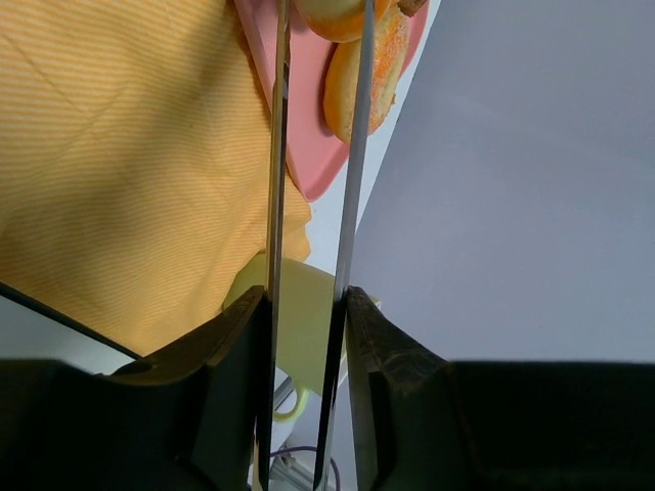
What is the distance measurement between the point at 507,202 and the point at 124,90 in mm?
507

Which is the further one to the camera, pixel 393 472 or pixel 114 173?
pixel 114 173

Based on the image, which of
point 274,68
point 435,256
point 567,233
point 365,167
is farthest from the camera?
point 435,256

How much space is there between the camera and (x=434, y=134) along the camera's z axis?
1.788ft

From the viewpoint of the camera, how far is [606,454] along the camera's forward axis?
0.029 m

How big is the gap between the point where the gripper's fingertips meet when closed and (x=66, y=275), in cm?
9.7

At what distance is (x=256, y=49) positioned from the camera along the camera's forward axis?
0.193m

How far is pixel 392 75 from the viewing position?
0.303 m

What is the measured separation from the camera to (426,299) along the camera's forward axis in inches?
24.89

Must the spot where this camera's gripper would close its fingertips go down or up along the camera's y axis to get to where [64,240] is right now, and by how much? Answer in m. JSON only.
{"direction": "up", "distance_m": 0.020}

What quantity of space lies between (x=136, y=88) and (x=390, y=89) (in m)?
0.216

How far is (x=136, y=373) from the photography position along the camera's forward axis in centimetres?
7.0

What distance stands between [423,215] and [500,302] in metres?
0.171

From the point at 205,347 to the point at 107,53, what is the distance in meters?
0.108

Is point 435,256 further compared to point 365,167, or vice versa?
point 435,256

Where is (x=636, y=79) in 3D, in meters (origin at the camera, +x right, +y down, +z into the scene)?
(0.350, -0.188, 0.440)

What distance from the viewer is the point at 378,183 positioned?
591 mm

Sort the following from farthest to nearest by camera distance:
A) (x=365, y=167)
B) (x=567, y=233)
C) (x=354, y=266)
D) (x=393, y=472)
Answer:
1. (x=354, y=266)
2. (x=567, y=233)
3. (x=365, y=167)
4. (x=393, y=472)

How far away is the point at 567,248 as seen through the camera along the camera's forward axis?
0.523m

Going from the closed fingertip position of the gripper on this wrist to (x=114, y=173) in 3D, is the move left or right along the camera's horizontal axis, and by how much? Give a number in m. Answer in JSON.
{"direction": "left", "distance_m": 0.076}

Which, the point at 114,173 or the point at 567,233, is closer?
the point at 114,173

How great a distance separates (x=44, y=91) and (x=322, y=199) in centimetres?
29.2

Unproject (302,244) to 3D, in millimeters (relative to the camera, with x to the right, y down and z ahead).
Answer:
(-17, -4, 391)

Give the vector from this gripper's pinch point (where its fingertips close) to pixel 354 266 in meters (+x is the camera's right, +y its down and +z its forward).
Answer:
(0.063, 0.011, 0.513)

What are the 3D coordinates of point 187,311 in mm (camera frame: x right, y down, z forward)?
(-83, 39, 252)

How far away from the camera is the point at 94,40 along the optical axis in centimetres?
12.7

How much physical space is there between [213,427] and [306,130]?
0.244 m
